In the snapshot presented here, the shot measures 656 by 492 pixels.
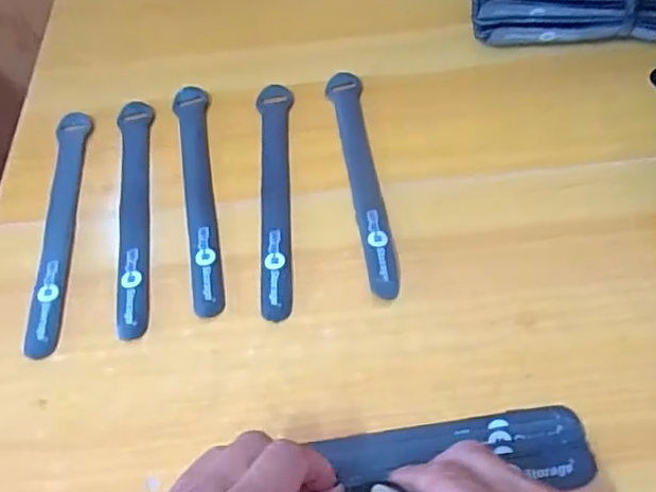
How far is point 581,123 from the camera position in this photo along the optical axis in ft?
1.505

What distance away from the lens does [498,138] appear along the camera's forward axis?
0.461 metres

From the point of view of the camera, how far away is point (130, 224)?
0.447 meters

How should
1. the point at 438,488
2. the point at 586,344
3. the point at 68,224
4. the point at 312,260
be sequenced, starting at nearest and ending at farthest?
1. the point at 438,488
2. the point at 586,344
3. the point at 312,260
4. the point at 68,224

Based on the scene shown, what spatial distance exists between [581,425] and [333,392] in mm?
137

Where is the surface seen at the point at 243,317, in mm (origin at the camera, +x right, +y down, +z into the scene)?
(-52, 44, 398)

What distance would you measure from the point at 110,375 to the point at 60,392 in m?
0.031

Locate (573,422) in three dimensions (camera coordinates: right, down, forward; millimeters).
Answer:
(132, 95, 334)

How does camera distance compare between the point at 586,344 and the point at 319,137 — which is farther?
the point at 319,137

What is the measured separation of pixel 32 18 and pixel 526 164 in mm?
517

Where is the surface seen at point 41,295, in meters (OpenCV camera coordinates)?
(-0.182, 0.031, 0.418)

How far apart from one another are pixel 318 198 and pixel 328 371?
0.127 meters

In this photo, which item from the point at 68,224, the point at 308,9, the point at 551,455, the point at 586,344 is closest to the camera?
the point at 551,455

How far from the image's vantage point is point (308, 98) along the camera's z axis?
49.4 centimetres

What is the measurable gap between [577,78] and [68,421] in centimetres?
42.2

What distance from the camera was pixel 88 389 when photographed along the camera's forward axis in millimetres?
386

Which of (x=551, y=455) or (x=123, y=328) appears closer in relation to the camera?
(x=551, y=455)

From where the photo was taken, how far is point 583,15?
461 mm

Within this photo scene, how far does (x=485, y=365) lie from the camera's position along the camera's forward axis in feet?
1.185

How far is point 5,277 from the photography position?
1.392 feet

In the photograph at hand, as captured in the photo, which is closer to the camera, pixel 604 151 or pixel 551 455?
pixel 551 455

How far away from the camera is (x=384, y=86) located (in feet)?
1.615

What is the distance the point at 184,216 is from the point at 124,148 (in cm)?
8.5
